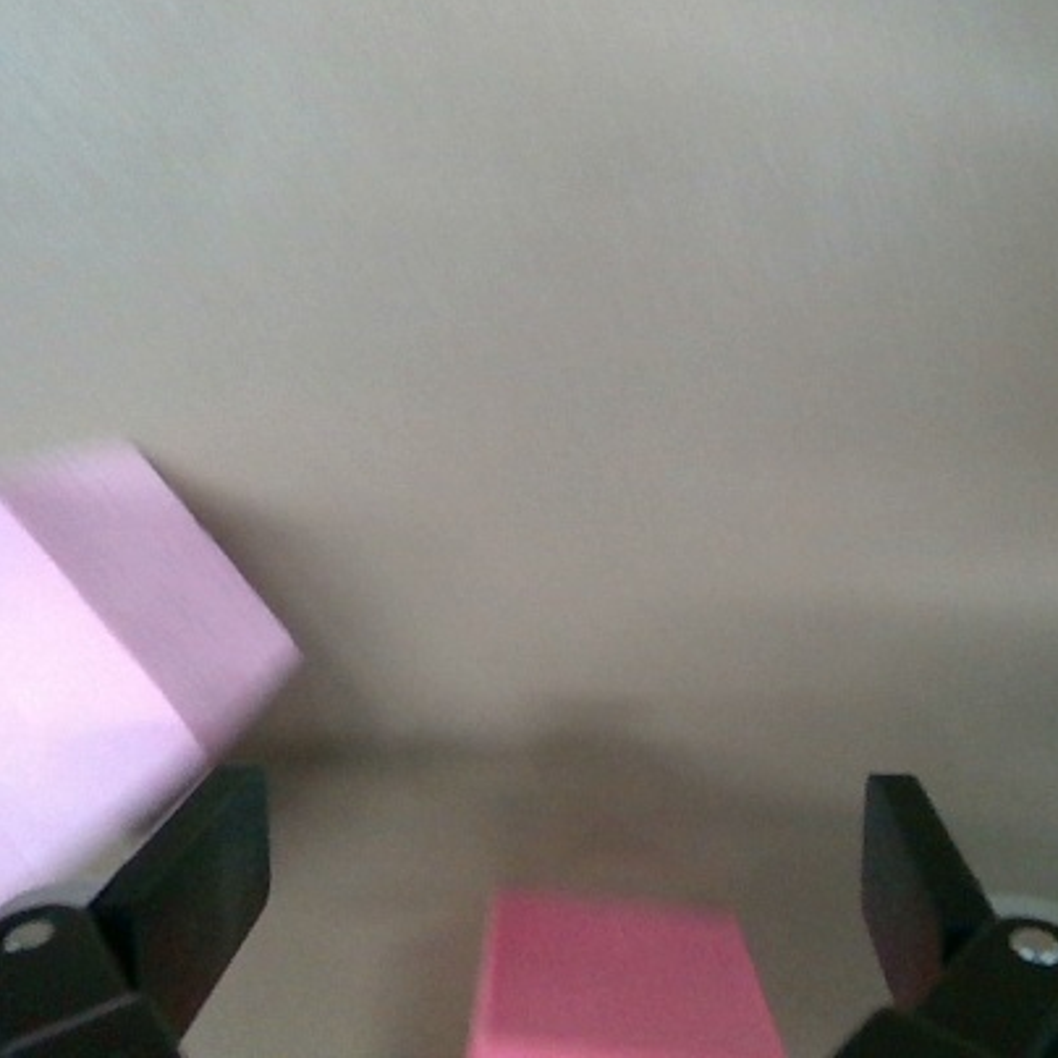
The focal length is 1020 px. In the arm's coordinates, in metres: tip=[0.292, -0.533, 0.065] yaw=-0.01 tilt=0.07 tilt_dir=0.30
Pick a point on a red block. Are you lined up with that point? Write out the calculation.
Red block: at (621, 980)
Spot straight below the gripper: (566, 686)
Error right in the image ≈ 0.011 m
Error up in the image ≈ -0.053 m
Image right, in the arm's axes = (cos(yaw), sin(yaw)) = (cos(-0.01), sin(-0.01)) = (1.000, -0.010)
Image up, in the arm's axes = (-sin(yaw), cos(yaw)) = (0.010, 1.000)
Move = error right × image right + error up × image up = 0.011 × (1.000, -0.010) + (-0.053) × (0.010, 1.000) = (0.010, -0.053) m
Goal = tip + move = (0.292, -0.533) + (0.010, -0.053) = (0.302, -0.586) m
Length of the move = √(0.010² + (-0.053)²) = 0.054 m
Lined up (within 0.02 m)? 0.054 ≥ 0.02, so no
